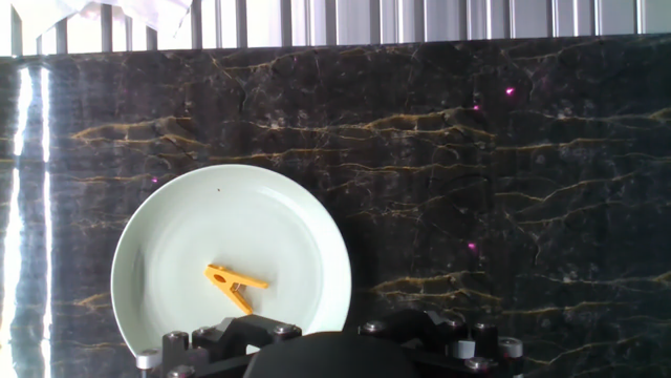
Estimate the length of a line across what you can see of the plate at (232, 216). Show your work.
Actual size ≈ 19.0 cm
Edges: (112, 267), (342, 240)
Apparent size = √((342 - 112)² + (267 - 240)²) = 232 px
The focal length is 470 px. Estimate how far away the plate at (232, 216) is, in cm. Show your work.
Distance from the camera = focal length · actual size / apparent size = 470 · 19.0 / 232 = 38.5 cm
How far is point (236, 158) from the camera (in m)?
0.42
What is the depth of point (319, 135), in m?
0.42
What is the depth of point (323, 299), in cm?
41.6
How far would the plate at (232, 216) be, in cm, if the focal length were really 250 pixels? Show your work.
Distance from the camera = focal length · actual size / apparent size = 250 · 19.0 / 232 = 20.5 cm
